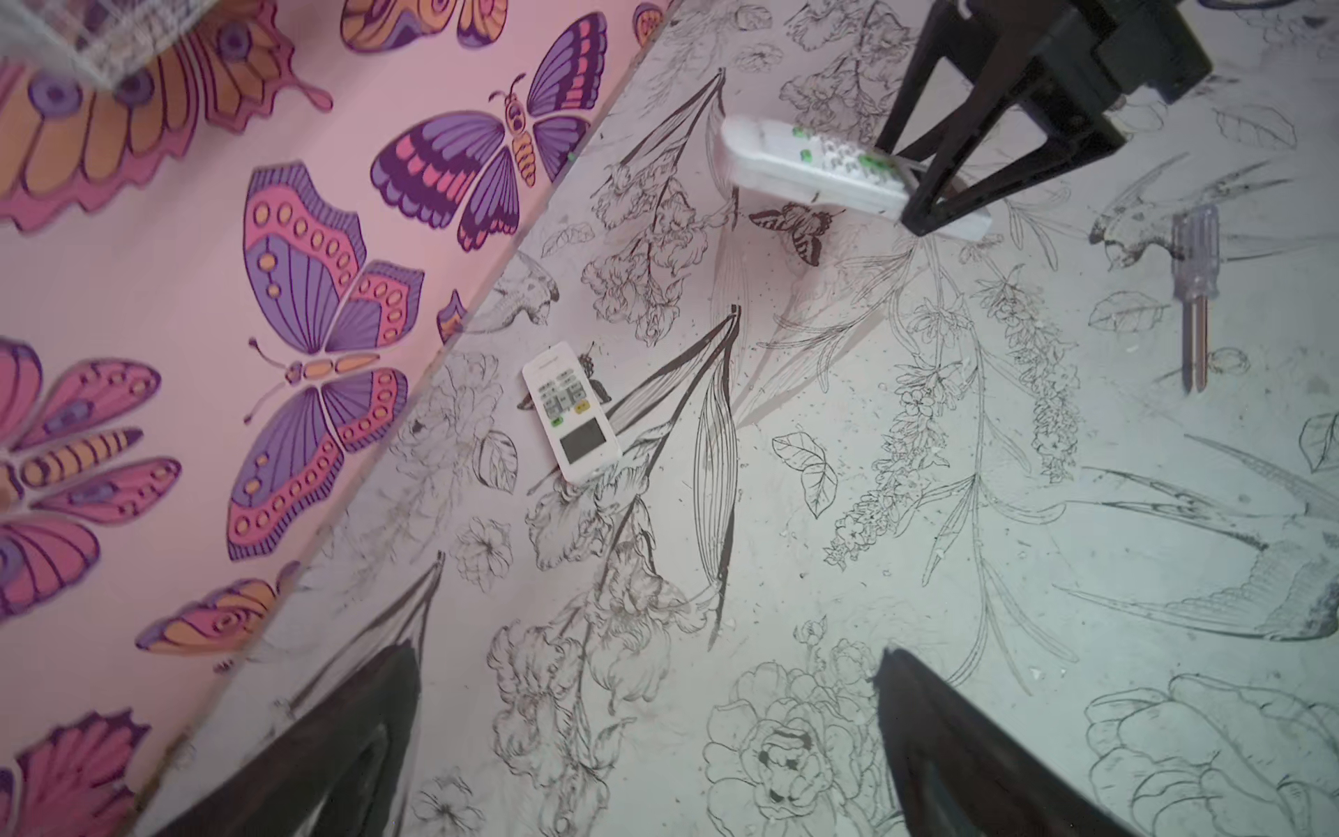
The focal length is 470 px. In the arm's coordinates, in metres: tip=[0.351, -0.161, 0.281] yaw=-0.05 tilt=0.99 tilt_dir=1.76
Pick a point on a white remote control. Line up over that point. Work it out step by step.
White remote control: at (811, 169)
Going straight down, the gripper lands at: (771, 673)
Offset right in the image ≈ 0.067 m
Offset up in the image ≈ 0.208 m
Image right, in the arm's axes = (cos(yaw), sin(yaw)) = (cos(-0.05), sin(-0.05)) = (0.999, -0.050)
Image up, in the arm's axes = (-sin(yaw), cos(yaw)) = (0.050, 0.999)
Move = offset right × image right + offset up × image up = 0.067 × (0.999, -0.050) + 0.208 × (0.050, 0.999) = (0.077, 0.204) m
Goal = tip + move = (0.351, -0.161) + (0.077, 0.204) = (0.428, 0.043) m
Length of the move = √(0.077² + 0.204²) = 0.218 m
Lined up already (within 0.02 m)? 0.218 ≥ 0.02, so no
